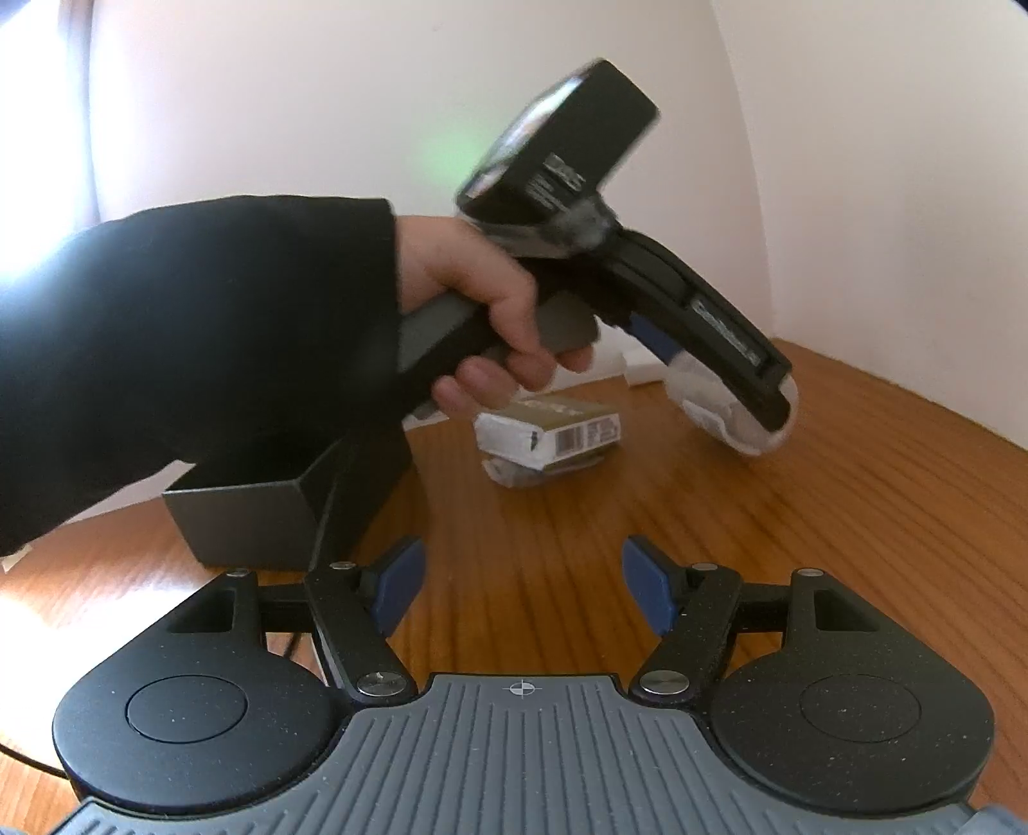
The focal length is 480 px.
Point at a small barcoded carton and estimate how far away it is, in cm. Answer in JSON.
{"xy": [547, 437], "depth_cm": 25.6}
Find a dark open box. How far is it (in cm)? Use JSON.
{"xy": [257, 521], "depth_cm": 24.3}
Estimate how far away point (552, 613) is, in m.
0.193
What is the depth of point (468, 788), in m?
0.037
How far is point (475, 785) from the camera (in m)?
0.038
